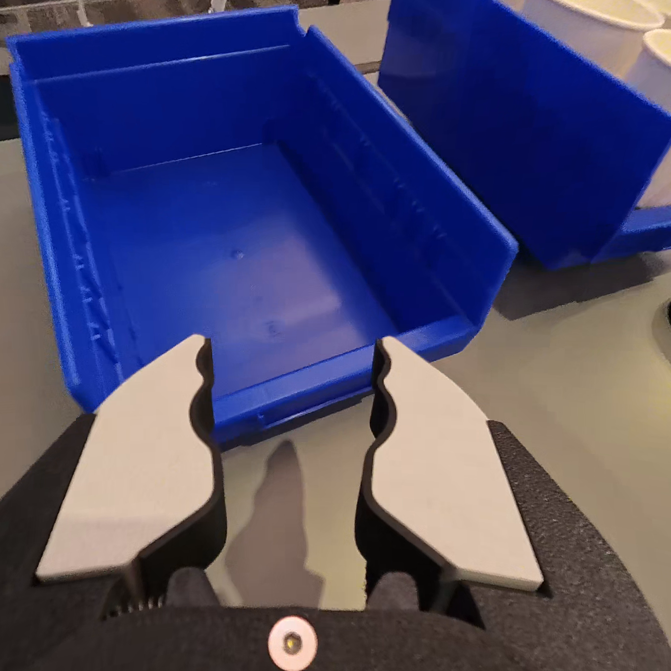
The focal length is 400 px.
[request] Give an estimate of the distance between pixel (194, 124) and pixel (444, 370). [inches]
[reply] Approximately 11.7in.
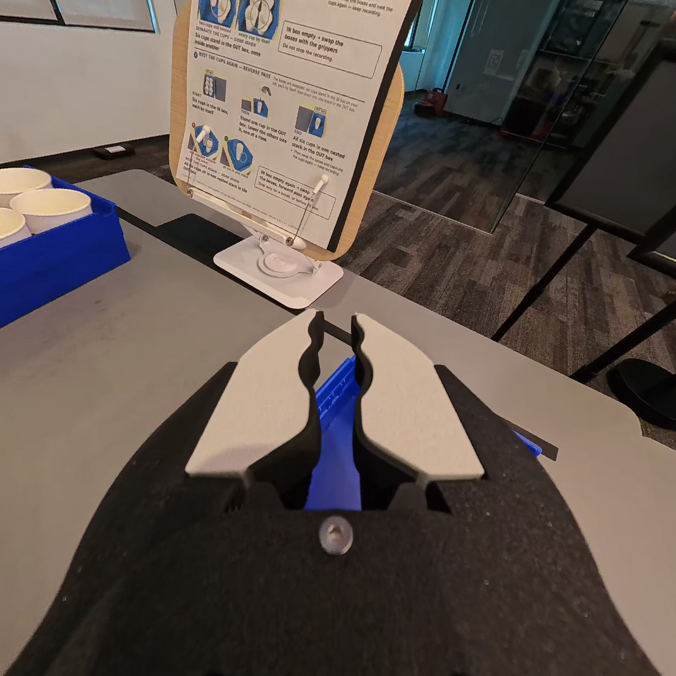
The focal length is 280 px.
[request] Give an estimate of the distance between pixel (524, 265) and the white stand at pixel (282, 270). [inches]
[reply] Approximately 90.0in.
